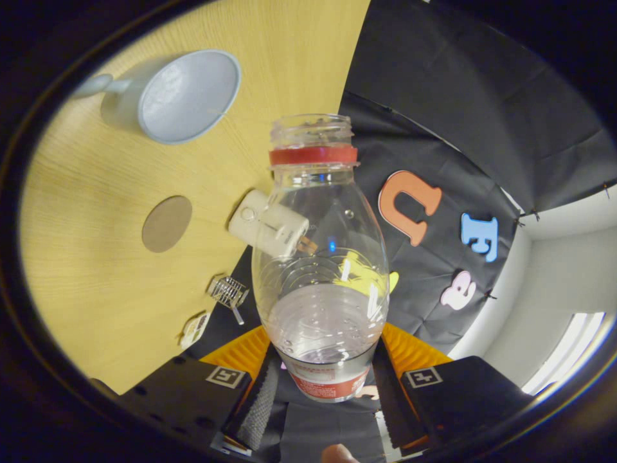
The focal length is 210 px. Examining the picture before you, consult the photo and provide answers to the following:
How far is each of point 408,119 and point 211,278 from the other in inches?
47.99

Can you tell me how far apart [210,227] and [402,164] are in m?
0.87

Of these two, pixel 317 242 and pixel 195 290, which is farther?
pixel 195 290

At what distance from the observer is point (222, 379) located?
0.203ft

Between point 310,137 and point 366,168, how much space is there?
0.88 m

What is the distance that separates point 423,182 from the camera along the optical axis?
0.90 metres

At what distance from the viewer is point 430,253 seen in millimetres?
899

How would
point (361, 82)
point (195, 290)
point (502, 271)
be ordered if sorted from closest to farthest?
point (195, 290) < point (361, 82) < point (502, 271)

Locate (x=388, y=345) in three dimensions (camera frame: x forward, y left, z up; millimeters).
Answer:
(94, -43, -72)

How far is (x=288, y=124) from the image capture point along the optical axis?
2.87 inches

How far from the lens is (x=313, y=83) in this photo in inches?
16.59

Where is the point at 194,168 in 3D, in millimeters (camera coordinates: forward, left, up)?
(292, 187, 118)

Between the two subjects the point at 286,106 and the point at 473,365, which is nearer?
the point at 473,365

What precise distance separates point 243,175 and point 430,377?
1.655ft

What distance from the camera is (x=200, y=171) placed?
313mm

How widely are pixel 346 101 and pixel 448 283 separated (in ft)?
4.05

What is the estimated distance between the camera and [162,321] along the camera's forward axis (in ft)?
1.28

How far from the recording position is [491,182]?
91.9 cm

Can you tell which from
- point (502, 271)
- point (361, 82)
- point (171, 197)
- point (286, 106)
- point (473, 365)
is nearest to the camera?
point (473, 365)

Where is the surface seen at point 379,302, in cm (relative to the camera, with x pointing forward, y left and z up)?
(8.6, -3.2, -3.7)

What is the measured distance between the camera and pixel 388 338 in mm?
101

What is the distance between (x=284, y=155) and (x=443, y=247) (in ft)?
3.59

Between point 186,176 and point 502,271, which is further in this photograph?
point 502,271
